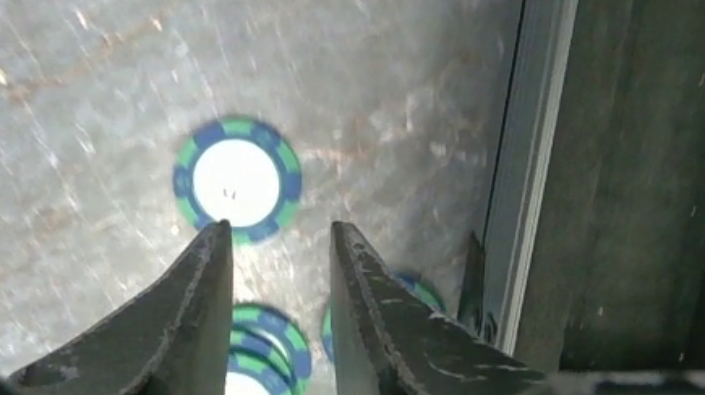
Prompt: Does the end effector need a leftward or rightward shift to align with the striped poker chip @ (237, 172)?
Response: left

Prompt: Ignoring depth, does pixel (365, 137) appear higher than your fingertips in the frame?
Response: yes

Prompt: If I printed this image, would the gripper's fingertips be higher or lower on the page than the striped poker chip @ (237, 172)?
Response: lower

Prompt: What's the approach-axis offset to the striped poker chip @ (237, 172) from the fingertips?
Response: 5.3 cm

